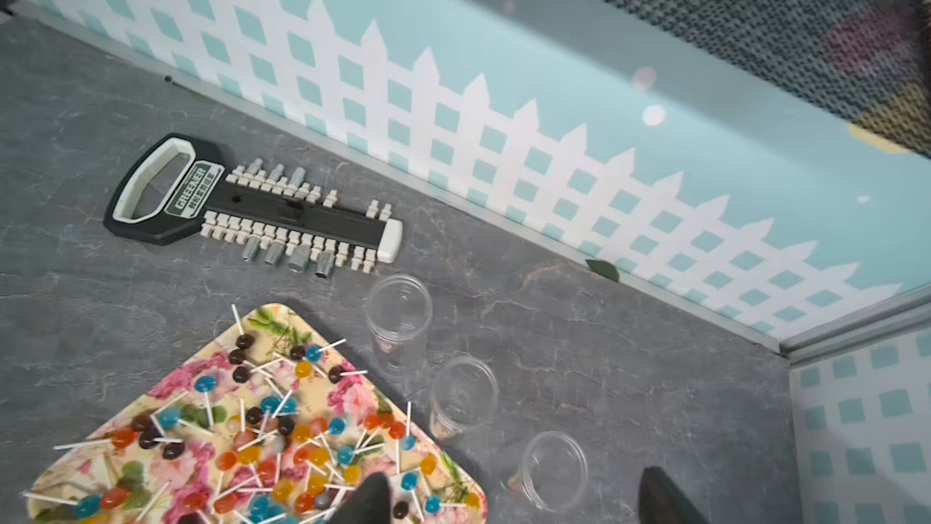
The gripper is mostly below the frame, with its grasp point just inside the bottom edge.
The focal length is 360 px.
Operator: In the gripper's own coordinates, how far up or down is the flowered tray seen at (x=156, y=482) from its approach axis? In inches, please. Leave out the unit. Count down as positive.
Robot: 7
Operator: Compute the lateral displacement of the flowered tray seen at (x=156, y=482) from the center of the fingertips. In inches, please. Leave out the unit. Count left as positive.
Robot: 12
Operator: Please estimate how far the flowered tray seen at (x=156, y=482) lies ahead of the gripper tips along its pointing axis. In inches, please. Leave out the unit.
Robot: 5
